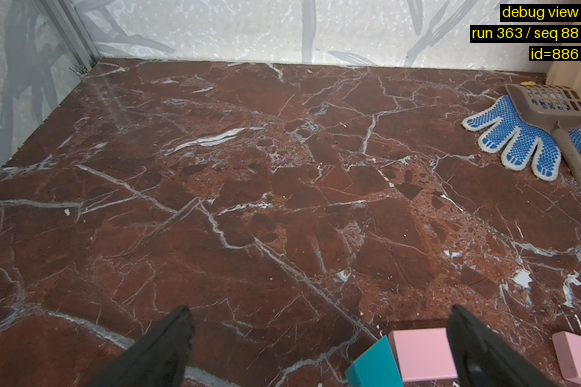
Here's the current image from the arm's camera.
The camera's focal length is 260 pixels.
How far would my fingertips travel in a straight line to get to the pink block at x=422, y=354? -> 0.148 meters.
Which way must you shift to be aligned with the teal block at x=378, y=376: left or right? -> Right.
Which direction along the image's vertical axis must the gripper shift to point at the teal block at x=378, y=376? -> Down.
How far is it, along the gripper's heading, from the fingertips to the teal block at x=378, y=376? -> 0.035 meters.
